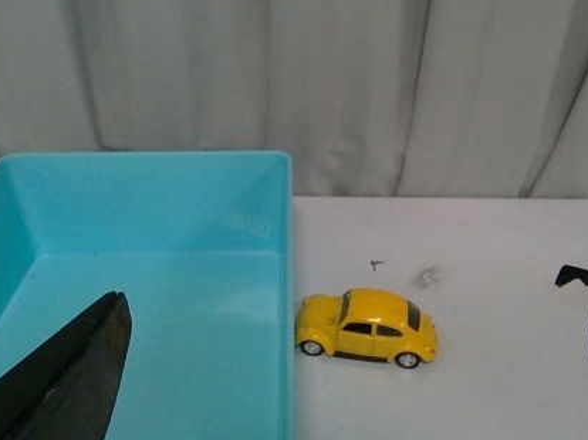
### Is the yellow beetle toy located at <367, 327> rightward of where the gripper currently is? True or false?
True

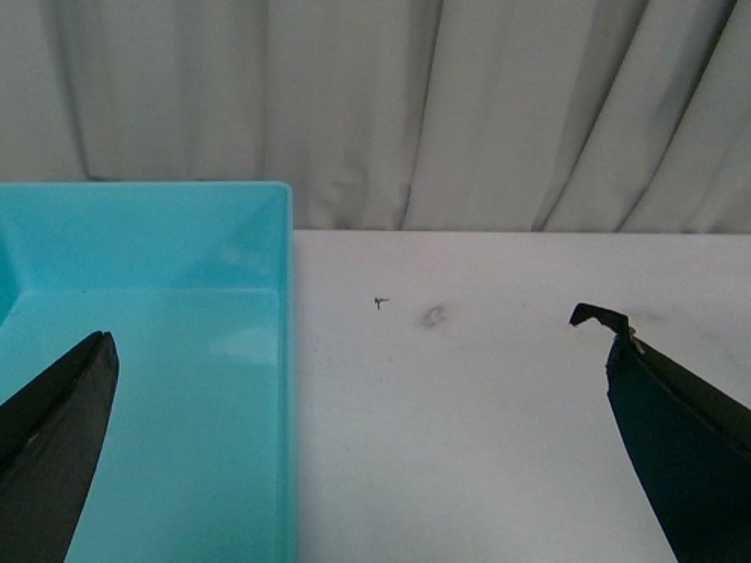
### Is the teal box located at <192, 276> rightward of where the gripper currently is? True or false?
False

